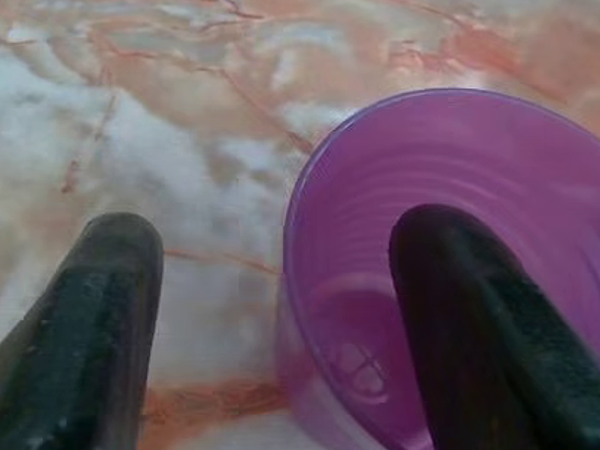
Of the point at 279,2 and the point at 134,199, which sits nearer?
the point at 134,199

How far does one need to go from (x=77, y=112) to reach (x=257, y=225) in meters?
0.077

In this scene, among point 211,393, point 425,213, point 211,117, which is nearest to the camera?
point 425,213

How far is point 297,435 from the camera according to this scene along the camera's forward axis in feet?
0.548

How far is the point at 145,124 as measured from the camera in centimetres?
20.4

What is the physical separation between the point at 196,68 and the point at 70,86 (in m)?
0.047

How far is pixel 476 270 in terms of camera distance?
8.1 centimetres

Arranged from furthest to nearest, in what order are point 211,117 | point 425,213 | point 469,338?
1. point 211,117
2. point 425,213
3. point 469,338

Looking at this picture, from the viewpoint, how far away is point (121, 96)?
8.18 inches

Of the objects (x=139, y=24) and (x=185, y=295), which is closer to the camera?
(x=185, y=295)

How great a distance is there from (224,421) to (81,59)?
14.0 centimetres

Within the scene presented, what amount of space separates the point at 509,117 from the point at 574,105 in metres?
0.142

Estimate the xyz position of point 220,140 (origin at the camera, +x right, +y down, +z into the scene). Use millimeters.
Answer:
(-28, -30, 206)

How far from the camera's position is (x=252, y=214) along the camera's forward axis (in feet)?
0.642

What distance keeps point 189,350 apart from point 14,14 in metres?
0.151

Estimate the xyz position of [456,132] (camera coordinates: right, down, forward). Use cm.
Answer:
(3.2, -1.9, 12.5)

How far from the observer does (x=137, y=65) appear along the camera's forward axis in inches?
8.49

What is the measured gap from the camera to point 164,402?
165 millimetres

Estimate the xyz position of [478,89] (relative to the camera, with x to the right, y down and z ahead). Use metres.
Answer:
(0.070, -0.054, 0.240)

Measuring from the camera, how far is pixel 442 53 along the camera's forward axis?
0.243 m

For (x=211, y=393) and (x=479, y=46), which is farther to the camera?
(x=479, y=46)

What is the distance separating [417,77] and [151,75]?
0.341 feet

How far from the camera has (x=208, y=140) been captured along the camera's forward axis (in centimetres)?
20.6
